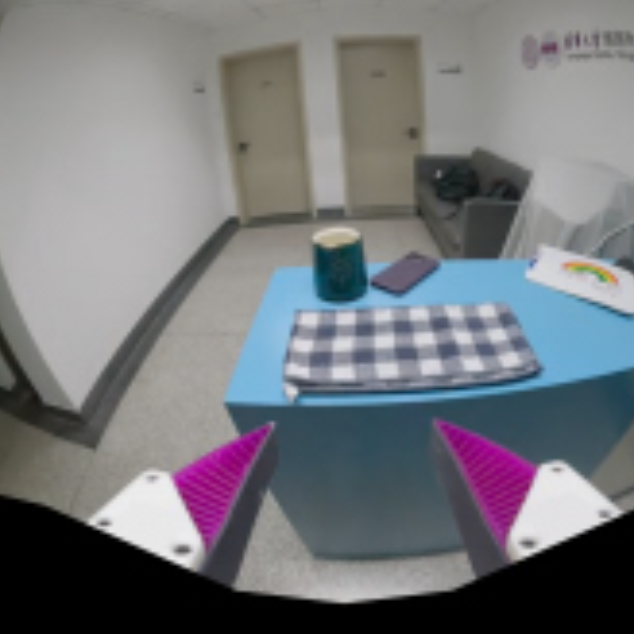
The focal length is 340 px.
depth of the spot at pixel (284, 164): 3.74 m.
depth of the spot at pixel (168, 183): 2.59 m.
dist the blue table at (338, 446) to the dark green cup at (338, 260): 0.32 m.
camera range to the blue table at (338, 446): 0.50 m.
camera-to-dark green cup at (338, 260) distance: 0.61 m.
